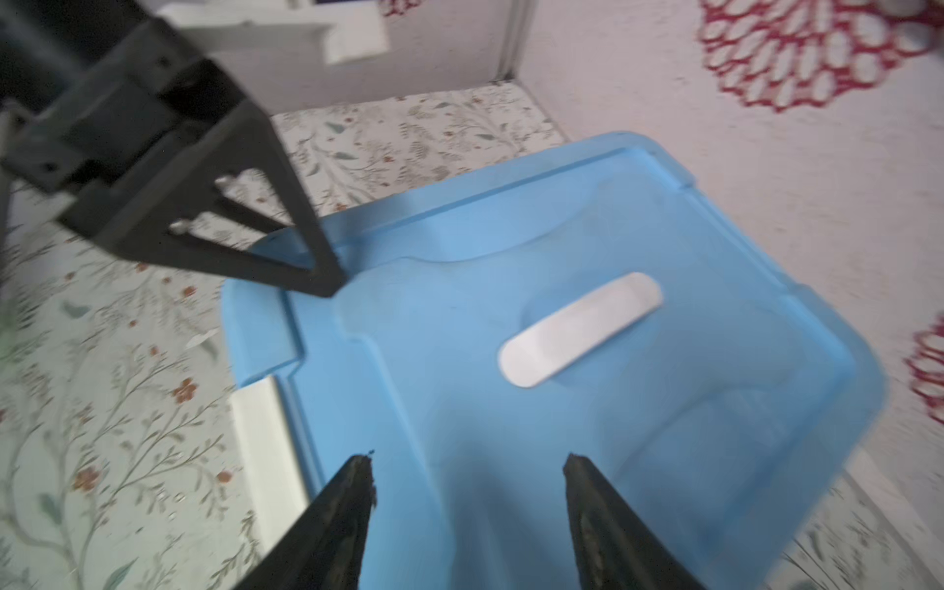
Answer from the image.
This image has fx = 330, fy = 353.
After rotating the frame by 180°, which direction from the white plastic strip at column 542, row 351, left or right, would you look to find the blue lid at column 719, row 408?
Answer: left
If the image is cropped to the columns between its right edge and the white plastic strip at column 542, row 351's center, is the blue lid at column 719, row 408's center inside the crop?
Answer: yes
